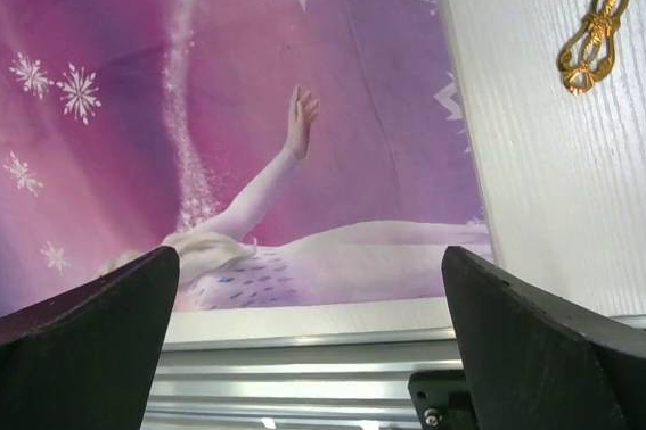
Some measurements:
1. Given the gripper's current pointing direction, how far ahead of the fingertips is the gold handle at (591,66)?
The gold handle at (591,66): 11.3 centimeters.
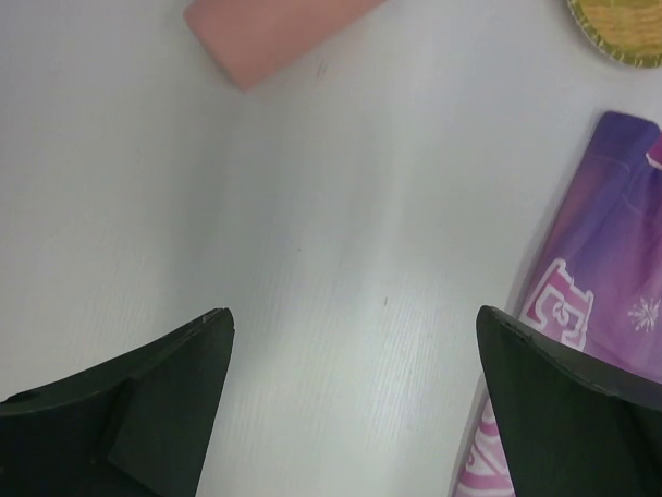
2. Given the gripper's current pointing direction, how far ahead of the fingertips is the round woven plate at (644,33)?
The round woven plate at (644,33): 33.9 centimeters.
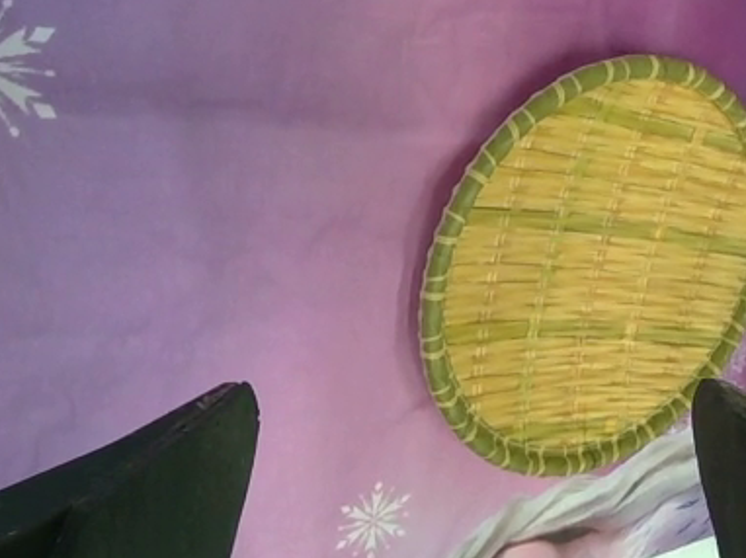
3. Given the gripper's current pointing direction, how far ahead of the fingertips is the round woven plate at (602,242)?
The round woven plate at (602,242): 14.4 centimeters.
